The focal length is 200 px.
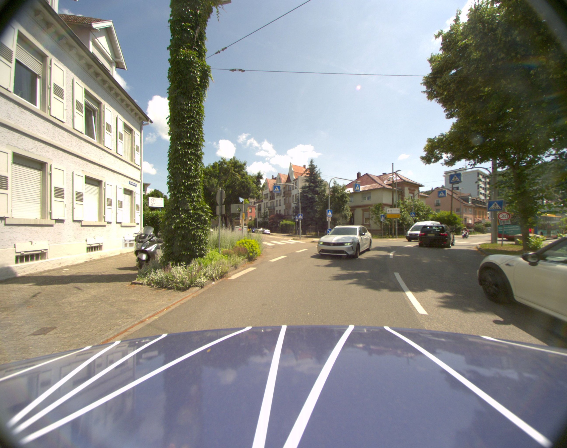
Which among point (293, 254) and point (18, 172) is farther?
point (293, 254)

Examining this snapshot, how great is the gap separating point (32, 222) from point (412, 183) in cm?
4043

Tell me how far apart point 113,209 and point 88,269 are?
3.69 m

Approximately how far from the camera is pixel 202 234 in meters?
5.91

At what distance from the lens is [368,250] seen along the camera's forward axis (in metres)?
11.4

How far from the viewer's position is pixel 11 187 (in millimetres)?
5810

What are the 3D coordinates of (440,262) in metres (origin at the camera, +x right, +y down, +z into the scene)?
(6.33, 1.47, 8.09)

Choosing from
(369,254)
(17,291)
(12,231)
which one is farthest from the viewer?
(369,254)

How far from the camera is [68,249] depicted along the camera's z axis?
7399 millimetres

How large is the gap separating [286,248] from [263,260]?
4771 millimetres

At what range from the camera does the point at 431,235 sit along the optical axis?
43.4 ft

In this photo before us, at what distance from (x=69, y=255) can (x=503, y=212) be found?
2382 cm

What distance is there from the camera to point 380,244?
52.2ft

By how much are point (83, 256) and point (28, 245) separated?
6.84 ft

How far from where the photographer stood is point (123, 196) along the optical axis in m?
11.0

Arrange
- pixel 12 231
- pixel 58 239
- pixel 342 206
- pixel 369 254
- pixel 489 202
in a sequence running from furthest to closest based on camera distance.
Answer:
pixel 342 206 > pixel 489 202 > pixel 369 254 > pixel 58 239 > pixel 12 231

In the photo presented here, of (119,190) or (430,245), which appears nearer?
(119,190)

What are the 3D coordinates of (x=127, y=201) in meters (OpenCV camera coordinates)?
(-9.02, -1.44, 11.44)

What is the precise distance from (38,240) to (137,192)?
256 inches

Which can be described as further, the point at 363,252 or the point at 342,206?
the point at 342,206

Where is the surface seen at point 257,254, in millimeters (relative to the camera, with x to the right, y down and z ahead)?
(-1163, 1193, 8443)

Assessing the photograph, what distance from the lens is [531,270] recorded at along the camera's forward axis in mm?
3158

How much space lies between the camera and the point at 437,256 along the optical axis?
9.83m
